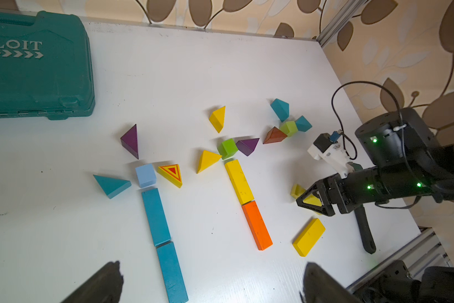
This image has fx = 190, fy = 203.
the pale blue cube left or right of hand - left
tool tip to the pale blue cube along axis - 223 millimeters
